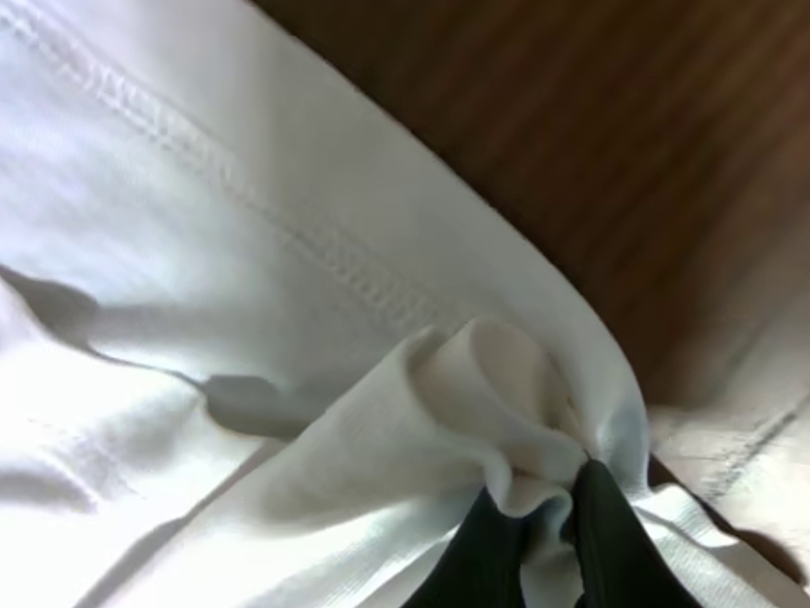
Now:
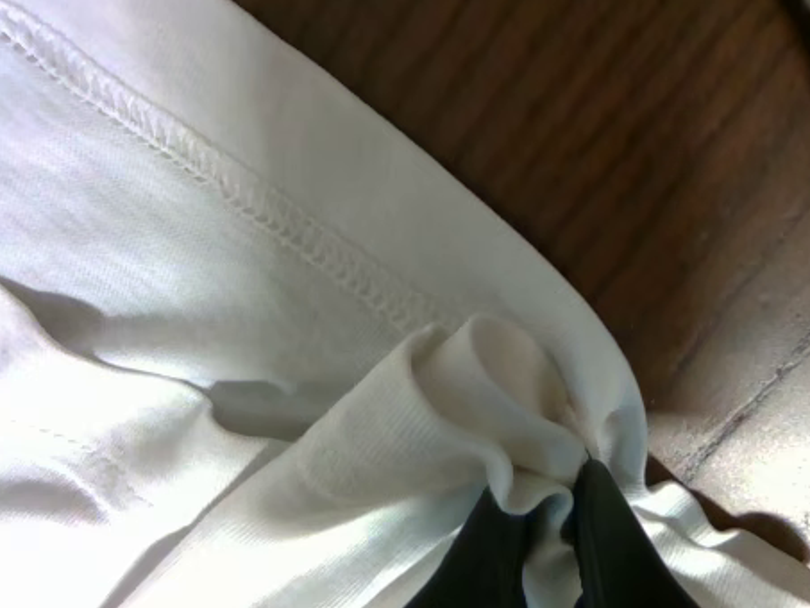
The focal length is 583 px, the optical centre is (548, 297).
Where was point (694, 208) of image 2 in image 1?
[760, 202]
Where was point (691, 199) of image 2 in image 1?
[757, 192]
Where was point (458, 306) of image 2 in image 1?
moved
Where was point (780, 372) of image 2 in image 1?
out of view
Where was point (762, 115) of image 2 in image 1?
out of view
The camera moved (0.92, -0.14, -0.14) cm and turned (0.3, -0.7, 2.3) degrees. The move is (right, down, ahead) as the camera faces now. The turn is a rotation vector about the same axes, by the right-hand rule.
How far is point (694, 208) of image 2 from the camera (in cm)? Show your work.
In image 1: (760, 202)
Lens distortion: small
Without the rotation = (760, 202) rotated by (-0.3, 0.7, -2.3) degrees = (764, 196)
Shift in x = 764 - 694 = 70 px
Pixels from centre = 764 - 548 = 216 px
Depth = (focal length · move right - pixels from centre · move ahead) / shift = (583 · 0.92 - 216 · (-0.14)) / 70 = (536.36 - (-30.24)) / 70 = 566.6 / 70 = 8.1 cm
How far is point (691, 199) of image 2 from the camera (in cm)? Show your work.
In image 1: (757, 192)
Lens distortion: small
Without the rotation = (757, 192) rotated by (-0.3, 0.7, -2.3) degrees = (761, 186)
Shift in x = 761 - 691 = 70 px
Pixels from centre = 761 - 548 = 213 px
Depth = (focal length · move right - pixels from centre · move ahead) / shift = (583 · 0.92 - 213 · (-0.14)) / 70 = (536.36 - (-29.82)) / 70 = 566.18 / 70 = 8.1 cm
